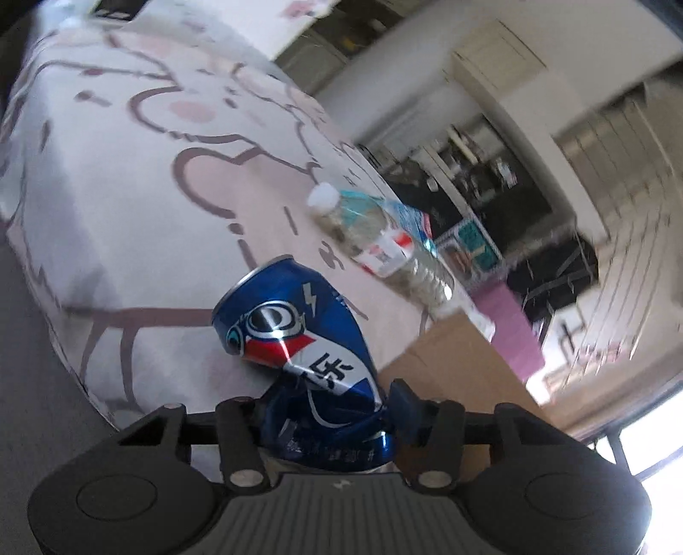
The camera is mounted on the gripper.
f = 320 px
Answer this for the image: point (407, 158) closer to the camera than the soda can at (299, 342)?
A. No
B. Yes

A.

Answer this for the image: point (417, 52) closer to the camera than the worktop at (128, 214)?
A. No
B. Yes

A.

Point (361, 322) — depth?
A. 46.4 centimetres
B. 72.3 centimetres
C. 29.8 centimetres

C.

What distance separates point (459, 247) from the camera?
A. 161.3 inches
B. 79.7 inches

B.

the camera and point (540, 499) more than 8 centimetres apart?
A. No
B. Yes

A.

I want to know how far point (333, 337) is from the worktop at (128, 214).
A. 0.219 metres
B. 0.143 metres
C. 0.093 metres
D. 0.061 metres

B.

